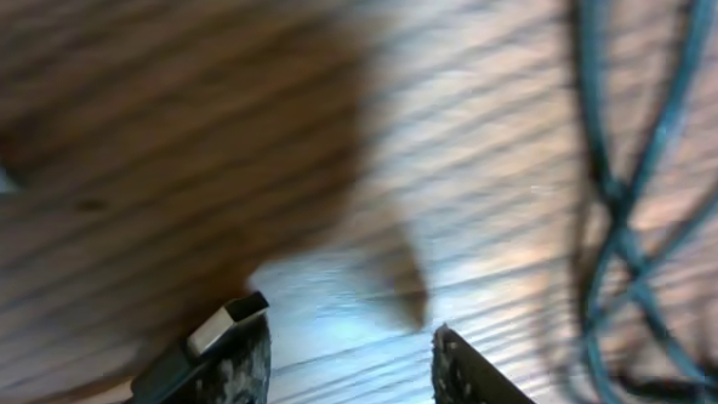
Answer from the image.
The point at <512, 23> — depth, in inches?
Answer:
Roughly 3.0 inches from the viewpoint.
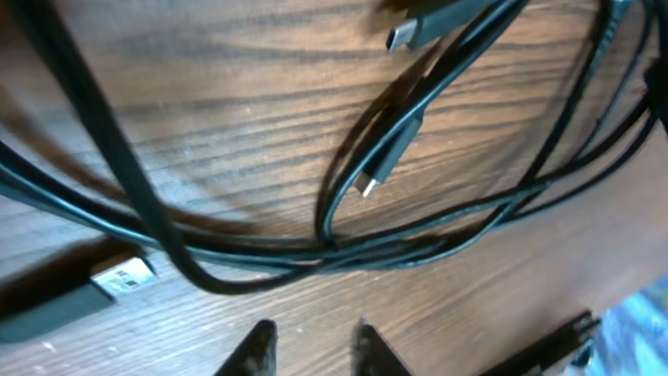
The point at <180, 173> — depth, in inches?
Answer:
Roughly 4.1 inches from the viewpoint.
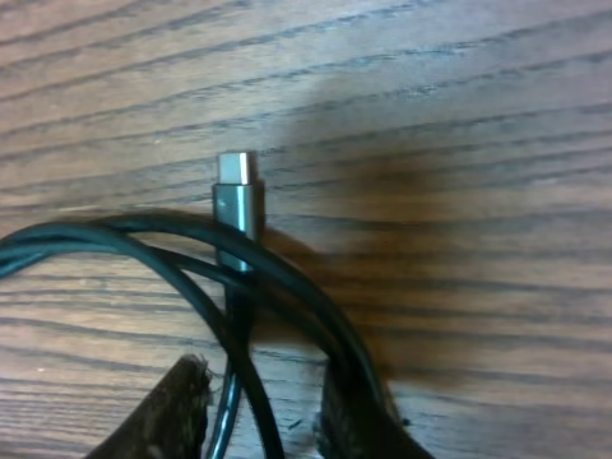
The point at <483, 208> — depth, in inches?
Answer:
Roughly 3.7 inches from the viewpoint.
